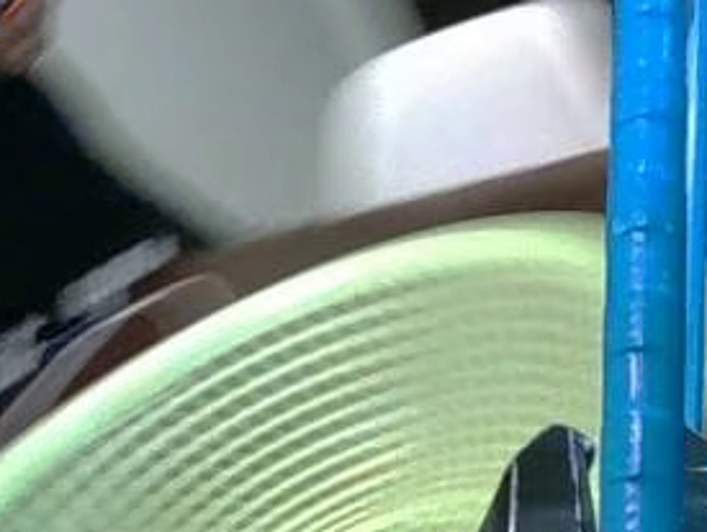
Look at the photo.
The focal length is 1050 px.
From the viewpoint of this photo, point [474, 248] is 43.8 cm away.
From the viewpoint of this photo, point [543, 402] is 41.9 cm away.
From the viewpoint of this photo, point [556, 78] is 93.5 cm away.
